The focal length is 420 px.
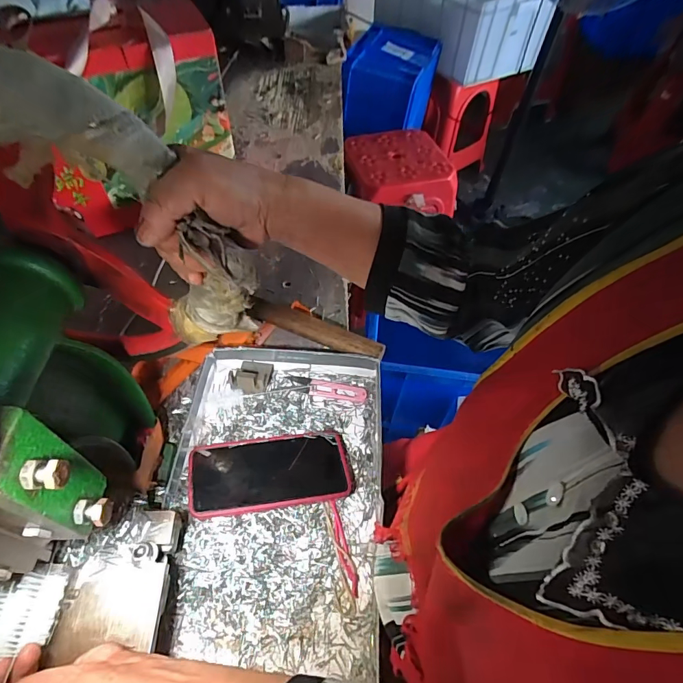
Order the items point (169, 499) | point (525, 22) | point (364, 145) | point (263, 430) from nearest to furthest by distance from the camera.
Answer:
point (169, 499), point (263, 430), point (364, 145), point (525, 22)

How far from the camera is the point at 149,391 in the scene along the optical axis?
1.587 ft

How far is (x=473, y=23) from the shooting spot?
147.2 cm

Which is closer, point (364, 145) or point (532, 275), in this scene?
point (532, 275)

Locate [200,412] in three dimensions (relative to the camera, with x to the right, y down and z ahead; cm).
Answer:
(-16.8, 8.5, 48.4)

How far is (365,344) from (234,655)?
1.142ft

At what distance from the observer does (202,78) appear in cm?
58.6

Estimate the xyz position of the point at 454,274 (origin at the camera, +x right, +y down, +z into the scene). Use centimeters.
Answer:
(9.7, -5.6, 37.2)

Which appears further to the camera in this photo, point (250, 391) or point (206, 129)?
point (206, 129)

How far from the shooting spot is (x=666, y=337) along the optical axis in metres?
0.20

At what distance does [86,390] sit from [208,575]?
20.4 centimetres

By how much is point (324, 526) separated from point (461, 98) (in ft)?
5.61

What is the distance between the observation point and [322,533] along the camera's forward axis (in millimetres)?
407

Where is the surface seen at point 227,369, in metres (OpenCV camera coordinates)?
(-0.146, 0.038, 0.525)

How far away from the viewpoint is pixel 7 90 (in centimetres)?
21.7

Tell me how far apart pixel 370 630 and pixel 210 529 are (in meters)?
0.17

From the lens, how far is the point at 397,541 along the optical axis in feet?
1.09

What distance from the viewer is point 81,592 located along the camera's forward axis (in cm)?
30.7

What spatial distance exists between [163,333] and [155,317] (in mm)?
21

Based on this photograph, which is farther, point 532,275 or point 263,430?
point 263,430

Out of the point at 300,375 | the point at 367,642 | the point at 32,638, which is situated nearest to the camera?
the point at 32,638

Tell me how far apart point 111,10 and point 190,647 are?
76.2cm

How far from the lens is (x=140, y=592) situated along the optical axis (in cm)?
31.1
